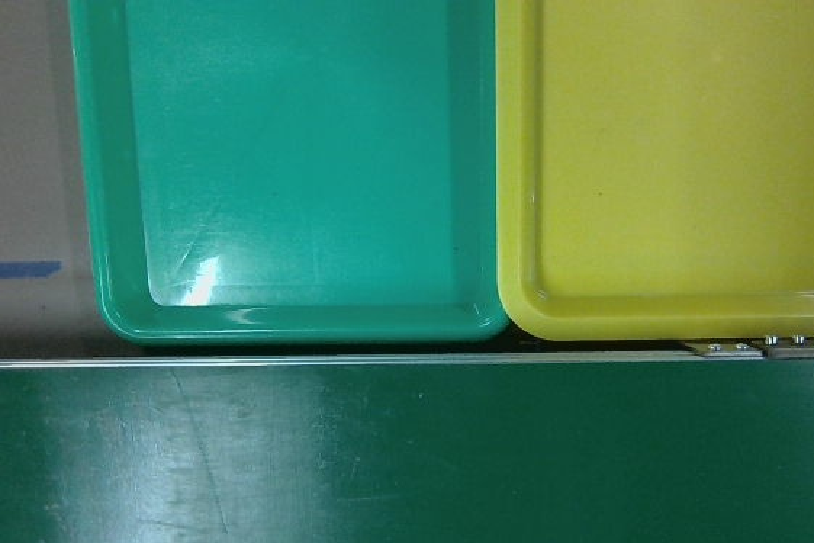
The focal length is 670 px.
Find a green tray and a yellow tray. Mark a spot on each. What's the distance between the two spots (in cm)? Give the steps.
Green tray: at (288, 153), depth ≈ 41.1 cm
Yellow tray: at (714, 166), depth ≈ 41.1 cm
Gap across the image ≈ 26.0 cm
Depth gap = 41.1 - 41.1 = 0.0 cm
Straight-line distance = √(gap across the image² + depth gap²) = √(26.0² + 0.0²) = 26.0 cm
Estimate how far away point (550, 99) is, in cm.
40.4
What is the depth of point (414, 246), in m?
0.420
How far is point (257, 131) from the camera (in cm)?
40.8
